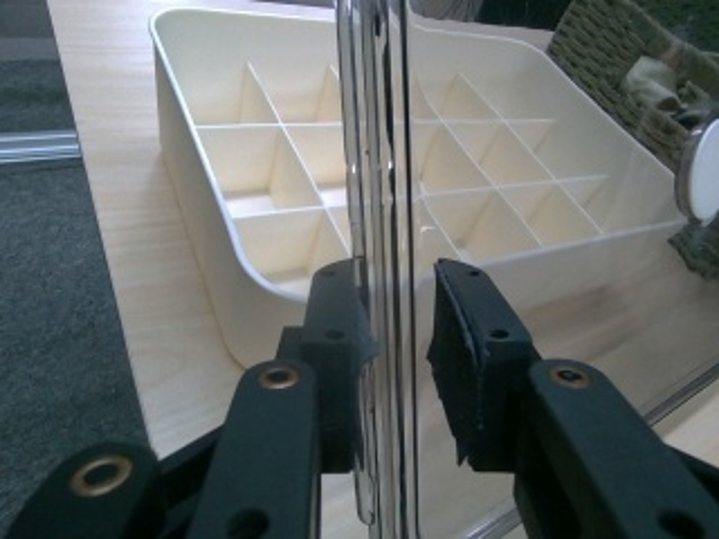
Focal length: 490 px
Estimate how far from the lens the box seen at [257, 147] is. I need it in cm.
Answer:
about 26.9 centimeters
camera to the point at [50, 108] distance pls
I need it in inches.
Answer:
about 46.5 inches
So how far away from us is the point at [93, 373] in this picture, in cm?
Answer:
about 83.0 centimeters
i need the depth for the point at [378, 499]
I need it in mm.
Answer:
about 96 millimeters
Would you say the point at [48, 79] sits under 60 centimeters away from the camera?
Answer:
no
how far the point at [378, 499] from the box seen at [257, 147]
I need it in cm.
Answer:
about 21.6 centimeters
